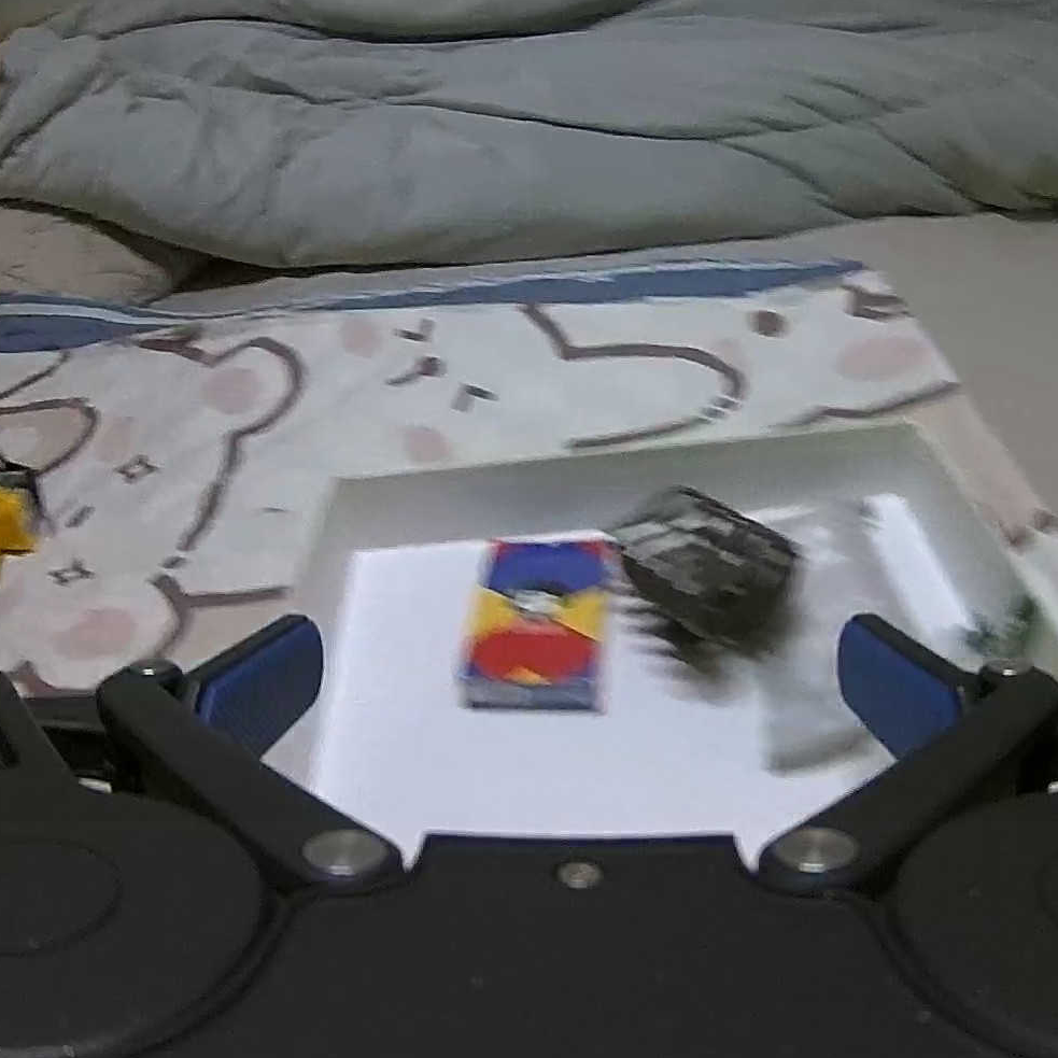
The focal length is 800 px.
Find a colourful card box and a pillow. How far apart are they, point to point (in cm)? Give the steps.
Colourful card box: at (535, 635), depth ≈ 34.3 cm
Pillow: at (0, 253), depth ≈ 64.5 cm
Difference across the image ≈ 63.5 cm
Depth difference = 64.5 - 34.3 = 30.2 cm
Total distance = √(difference across the image² + depth difference²) = √(63.5² + 30.2²) = 70.3 cm
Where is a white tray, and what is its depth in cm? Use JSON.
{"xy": [925, 464], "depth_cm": 39.8}
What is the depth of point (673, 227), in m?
0.746
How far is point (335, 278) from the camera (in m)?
0.763
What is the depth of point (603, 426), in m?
0.512
